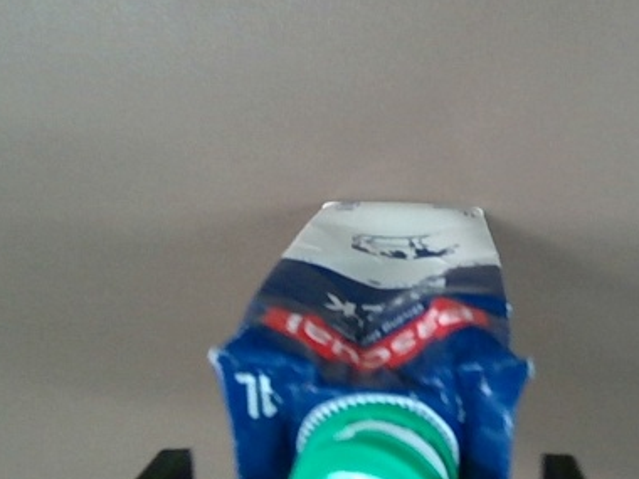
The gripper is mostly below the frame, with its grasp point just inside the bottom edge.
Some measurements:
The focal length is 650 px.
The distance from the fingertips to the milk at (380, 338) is 39 millimeters.
